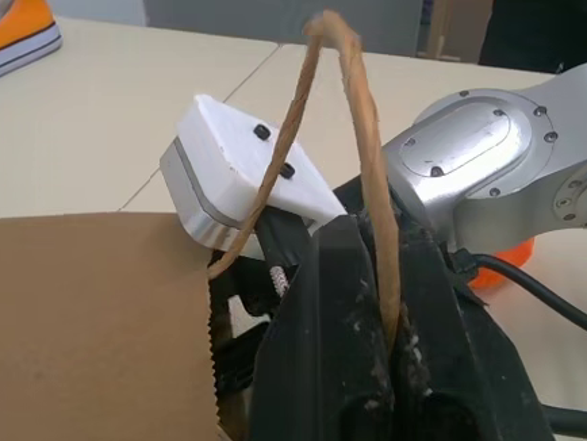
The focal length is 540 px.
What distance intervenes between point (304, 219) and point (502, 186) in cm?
8.5

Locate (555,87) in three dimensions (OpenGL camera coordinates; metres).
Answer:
(0.103, 0.052, -0.200)

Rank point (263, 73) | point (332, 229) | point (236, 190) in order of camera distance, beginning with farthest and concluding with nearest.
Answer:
point (263, 73), point (236, 190), point (332, 229)

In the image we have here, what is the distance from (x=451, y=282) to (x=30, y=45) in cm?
60.5

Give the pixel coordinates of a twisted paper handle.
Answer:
[365,137]

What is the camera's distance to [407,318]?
63 mm

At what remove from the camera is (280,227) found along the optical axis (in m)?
0.141

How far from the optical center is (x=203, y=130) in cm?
14.7

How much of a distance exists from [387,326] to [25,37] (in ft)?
1.986

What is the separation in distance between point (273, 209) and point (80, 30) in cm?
61.3

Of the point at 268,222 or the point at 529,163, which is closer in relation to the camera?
the point at 268,222

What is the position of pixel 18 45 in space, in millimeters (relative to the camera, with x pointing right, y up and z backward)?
(-282, 180, -550)

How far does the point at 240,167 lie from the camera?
13.8 centimetres

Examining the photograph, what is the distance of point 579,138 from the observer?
0.186 m

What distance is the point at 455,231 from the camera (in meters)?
0.203

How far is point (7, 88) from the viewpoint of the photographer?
1.719 feet

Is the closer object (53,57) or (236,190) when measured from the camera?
(236,190)

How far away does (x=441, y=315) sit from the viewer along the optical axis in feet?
0.208
